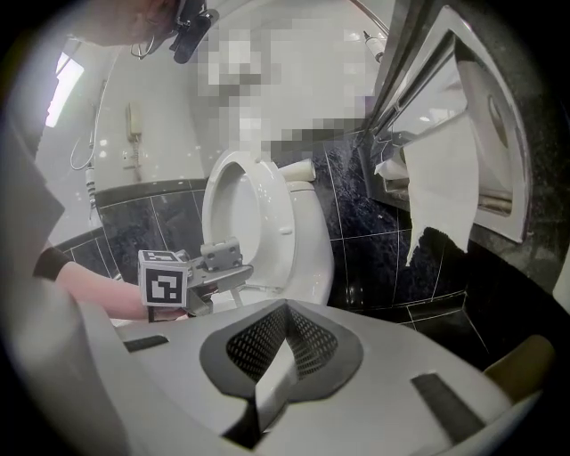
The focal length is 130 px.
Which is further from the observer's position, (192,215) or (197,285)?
(192,215)

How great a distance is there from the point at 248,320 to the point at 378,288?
2.249 feet

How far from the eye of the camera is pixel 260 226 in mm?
303

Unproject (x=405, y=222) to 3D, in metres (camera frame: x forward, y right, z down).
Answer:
(0.419, 0.458, -0.034)

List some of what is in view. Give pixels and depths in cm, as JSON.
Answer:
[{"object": "toilet", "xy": [307, 257], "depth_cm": 39.3}]

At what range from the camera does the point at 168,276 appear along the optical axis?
0.462ft

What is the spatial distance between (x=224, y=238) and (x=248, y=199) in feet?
0.512

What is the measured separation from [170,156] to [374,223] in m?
1.018

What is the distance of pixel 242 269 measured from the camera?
0.754 feet

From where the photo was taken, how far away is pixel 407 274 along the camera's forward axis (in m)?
0.464

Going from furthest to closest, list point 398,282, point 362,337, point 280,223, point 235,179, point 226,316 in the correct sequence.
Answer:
1. point 398,282
2. point 235,179
3. point 280,223
4. point 226,316
5. point 362,337

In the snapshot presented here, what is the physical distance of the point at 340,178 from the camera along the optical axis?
1.557 feet

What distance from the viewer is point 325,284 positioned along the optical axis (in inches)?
14.39

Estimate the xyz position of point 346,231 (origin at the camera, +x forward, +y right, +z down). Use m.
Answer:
(0.524, 0.243, 0.000)

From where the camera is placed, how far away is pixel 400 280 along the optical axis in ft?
1.591

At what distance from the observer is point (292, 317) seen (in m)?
0.091

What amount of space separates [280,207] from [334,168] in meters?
0.319

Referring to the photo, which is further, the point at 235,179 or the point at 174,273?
the point at 235,179
